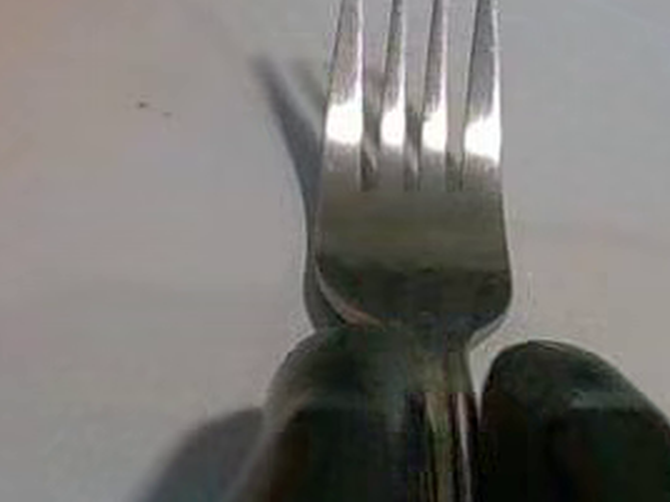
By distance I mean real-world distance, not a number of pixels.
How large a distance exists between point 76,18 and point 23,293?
1.94 inches

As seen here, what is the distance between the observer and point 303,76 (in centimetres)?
14.3

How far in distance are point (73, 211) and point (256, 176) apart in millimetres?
23

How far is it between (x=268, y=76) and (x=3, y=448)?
0.208 ft

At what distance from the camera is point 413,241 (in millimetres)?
129

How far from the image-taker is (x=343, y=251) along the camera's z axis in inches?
4.96

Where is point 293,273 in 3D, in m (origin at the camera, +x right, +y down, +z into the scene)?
(-0.005, 0.003, 0.124)

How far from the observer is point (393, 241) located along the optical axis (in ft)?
0.42

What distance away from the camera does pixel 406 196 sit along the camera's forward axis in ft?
0.44

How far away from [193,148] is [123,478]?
4.7 cm

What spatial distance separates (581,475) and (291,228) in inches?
2.51

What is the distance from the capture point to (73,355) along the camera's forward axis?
0.12 meters

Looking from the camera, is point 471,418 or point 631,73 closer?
point 471,418

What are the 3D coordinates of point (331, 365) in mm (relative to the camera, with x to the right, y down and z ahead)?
(0, 10, 90)

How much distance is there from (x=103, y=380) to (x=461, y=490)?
0.142ft

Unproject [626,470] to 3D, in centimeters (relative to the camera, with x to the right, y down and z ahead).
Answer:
(2.1, 1.6, 7.1)

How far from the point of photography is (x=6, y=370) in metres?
0.11

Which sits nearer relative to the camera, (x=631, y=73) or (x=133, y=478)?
(x=133, y=478)

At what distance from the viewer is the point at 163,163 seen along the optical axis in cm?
13.3

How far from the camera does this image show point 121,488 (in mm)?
106
